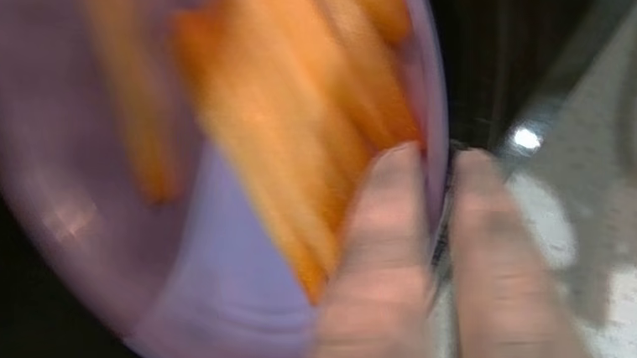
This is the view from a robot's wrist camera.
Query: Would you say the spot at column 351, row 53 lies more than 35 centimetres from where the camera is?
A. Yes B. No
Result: B. No
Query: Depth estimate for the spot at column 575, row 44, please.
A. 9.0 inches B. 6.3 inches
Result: B. 6.3 inches
